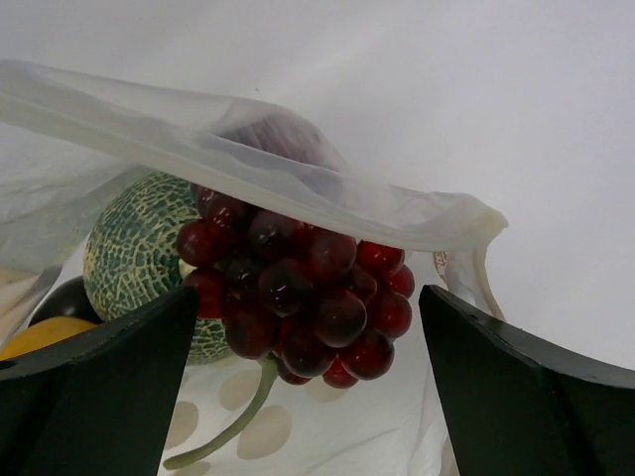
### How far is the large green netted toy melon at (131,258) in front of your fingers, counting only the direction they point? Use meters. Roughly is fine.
0.03 meters

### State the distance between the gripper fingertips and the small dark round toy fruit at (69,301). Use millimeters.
145 millimeters

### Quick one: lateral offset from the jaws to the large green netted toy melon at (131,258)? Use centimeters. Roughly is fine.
9 centimeters to the left

